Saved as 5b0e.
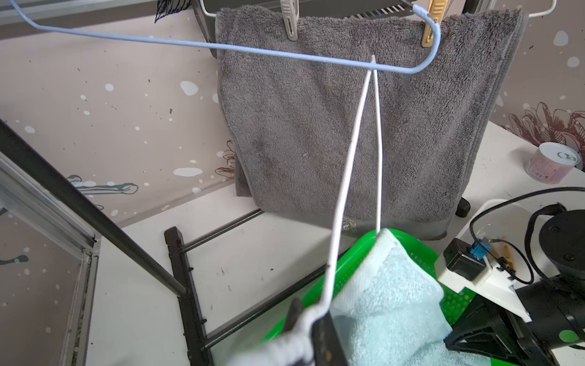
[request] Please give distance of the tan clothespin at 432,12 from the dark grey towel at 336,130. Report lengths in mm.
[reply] 180 millimeters
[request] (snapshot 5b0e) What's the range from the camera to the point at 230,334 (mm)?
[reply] 418 millimeters
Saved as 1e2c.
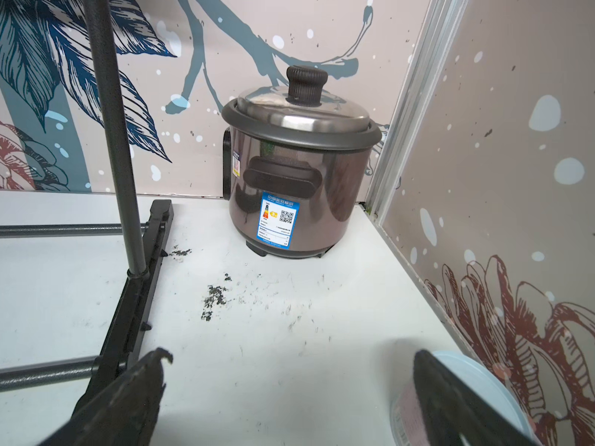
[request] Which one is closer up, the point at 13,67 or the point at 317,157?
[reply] the point at 317,157
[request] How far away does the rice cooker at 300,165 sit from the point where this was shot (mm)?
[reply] 269 millimeters
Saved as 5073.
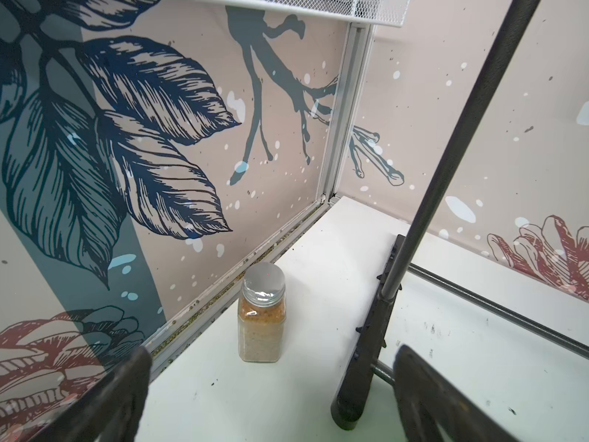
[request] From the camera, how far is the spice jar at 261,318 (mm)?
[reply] 244 millimeters
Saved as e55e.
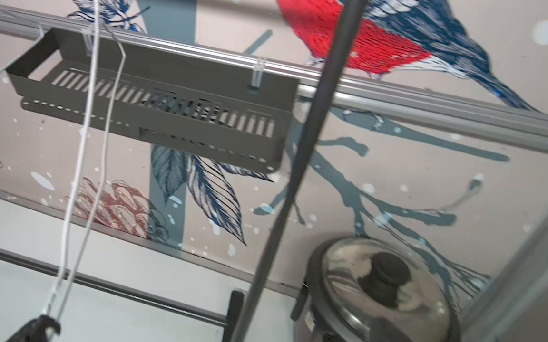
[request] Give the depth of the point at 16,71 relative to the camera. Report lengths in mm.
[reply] 385 millimeters
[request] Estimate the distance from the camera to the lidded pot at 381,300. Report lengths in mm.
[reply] 485 millimeters
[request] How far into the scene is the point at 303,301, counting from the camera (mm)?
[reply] 550 millimeters
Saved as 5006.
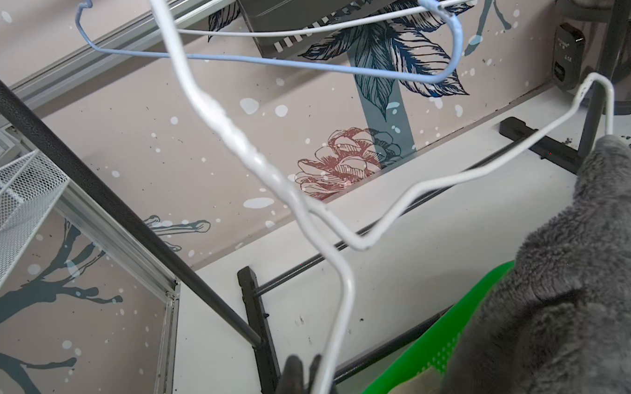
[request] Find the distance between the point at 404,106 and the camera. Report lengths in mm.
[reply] 665 millimeters
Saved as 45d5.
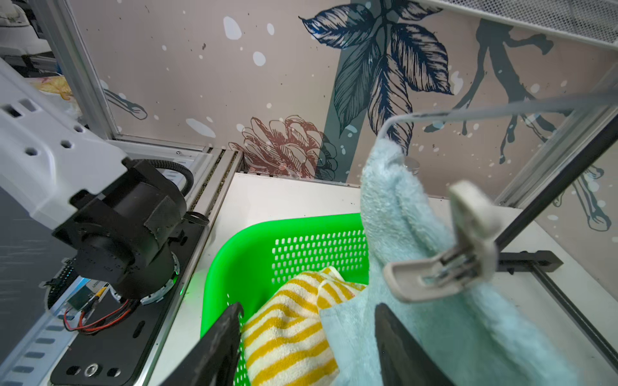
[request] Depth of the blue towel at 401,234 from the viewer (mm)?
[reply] 119 millimeters
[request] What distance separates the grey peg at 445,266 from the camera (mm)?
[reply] 86 millimeters
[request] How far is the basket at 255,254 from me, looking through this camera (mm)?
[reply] 247 millimeters
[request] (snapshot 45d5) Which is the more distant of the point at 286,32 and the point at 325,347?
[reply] the point at 286,32
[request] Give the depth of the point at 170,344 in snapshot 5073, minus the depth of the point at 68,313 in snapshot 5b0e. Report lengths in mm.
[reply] -205 millimeters
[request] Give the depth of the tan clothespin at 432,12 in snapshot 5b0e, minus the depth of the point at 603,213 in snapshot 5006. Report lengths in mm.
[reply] 62 millimeters
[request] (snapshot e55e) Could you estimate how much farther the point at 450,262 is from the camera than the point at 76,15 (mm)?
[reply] 159 millimeters
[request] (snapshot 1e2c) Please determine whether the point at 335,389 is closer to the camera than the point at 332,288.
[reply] yes
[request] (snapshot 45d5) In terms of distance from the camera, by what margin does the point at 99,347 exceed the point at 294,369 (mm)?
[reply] 47 millimeters
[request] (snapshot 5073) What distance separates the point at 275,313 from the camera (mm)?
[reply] 247 millimeters
